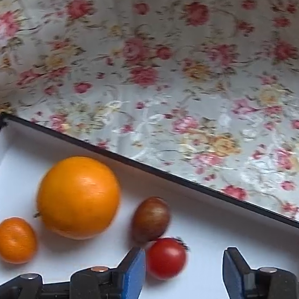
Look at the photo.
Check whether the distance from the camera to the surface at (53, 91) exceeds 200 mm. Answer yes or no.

yes

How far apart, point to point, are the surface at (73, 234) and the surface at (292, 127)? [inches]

9.8 in

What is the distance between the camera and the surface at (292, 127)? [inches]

12.9 in

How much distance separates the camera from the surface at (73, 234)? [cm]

24.4 cm

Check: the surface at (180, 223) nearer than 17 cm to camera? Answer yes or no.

no

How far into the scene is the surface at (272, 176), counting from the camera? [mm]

303 mm

